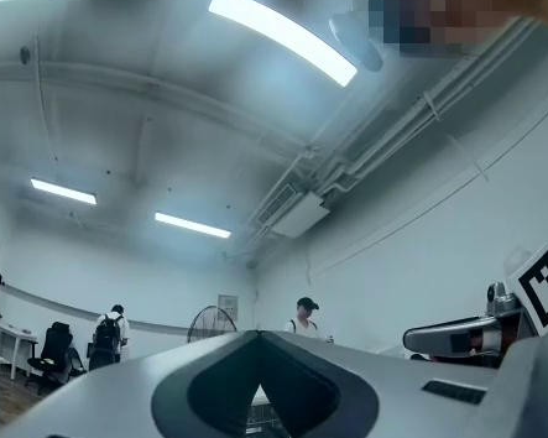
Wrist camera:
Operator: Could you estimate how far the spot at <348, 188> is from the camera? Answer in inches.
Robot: I'd say 92.1 inches.
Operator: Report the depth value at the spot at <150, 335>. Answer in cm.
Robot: About 272.2 centimetres from the camera.
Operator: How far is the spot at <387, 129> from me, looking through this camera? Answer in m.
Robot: Close to 1.765 metres.
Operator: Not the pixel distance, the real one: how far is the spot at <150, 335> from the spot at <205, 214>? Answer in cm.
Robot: The distance is about 265.7 centimetres.
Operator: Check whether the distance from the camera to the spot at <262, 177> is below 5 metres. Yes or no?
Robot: Yes.
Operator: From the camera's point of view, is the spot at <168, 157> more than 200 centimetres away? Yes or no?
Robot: Yes.
